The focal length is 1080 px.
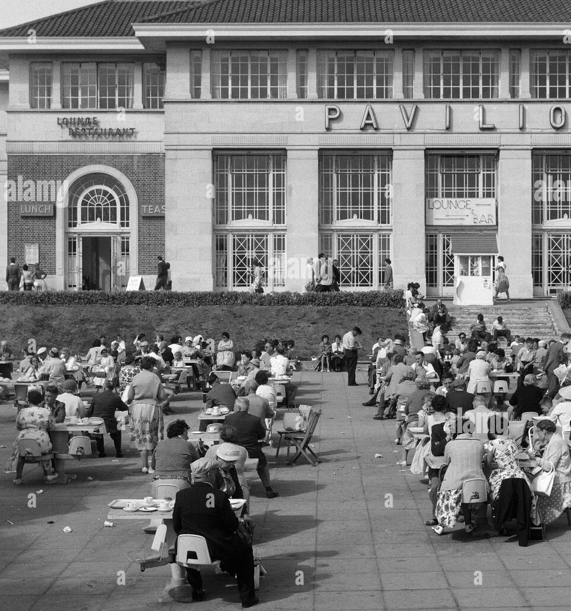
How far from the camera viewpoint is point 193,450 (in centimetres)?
1326

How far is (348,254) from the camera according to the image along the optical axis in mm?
45202

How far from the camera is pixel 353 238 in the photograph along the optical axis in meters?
45.2

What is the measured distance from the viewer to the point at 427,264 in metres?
45.2

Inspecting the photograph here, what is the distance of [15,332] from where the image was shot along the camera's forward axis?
37391mm

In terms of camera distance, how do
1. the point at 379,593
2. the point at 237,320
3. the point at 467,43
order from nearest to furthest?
the point at 379,593
the point at 237,320
the point at 467,43

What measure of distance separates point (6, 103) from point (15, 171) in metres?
8.27

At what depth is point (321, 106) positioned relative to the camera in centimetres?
4451

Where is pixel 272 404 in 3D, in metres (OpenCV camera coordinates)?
(-0.22, 1.75, 18.97)

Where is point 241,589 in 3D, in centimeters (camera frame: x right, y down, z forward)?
(-41, 264, 1007)

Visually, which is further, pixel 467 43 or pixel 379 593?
pixel 467 43

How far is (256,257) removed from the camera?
45413 millimetres

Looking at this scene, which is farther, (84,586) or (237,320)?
(237,320)

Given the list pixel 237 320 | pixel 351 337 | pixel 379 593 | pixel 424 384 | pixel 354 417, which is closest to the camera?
pixel 379 593

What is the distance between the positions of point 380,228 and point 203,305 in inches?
380

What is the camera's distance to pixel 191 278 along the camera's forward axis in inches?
1759

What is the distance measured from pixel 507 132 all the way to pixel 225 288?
13309 mm

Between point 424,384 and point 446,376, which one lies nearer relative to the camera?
point 424,384

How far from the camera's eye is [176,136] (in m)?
44.7

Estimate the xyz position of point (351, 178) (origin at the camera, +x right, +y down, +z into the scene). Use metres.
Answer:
(2.77, -5.37, 45.39)

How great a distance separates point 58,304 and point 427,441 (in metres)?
26.2

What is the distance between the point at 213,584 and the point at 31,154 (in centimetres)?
3915

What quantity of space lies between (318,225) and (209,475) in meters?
34.0
